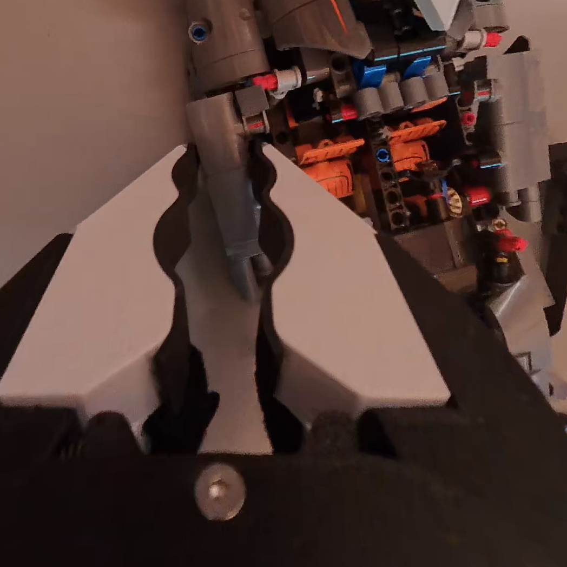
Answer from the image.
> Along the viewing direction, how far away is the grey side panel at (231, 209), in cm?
14.1cm.
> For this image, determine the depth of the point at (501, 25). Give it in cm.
15.1cm.
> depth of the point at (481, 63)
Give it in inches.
5.9in.
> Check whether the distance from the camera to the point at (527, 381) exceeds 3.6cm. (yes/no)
Yes.
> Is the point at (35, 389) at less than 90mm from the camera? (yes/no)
Yes.
